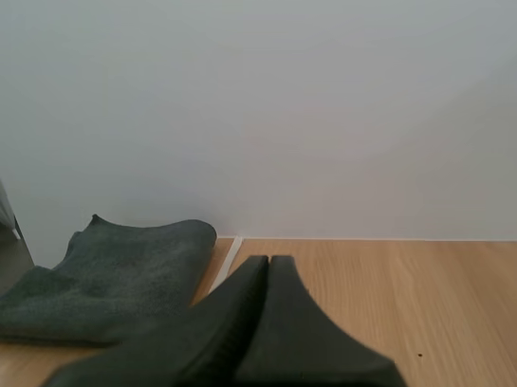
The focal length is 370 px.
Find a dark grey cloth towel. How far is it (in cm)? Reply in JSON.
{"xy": [115, 275], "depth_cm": 40.0}
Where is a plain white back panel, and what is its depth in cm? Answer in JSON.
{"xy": [332, 96], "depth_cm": 43.9}
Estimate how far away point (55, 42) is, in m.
0.438
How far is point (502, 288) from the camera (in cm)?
39.4
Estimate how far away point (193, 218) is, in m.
0.516
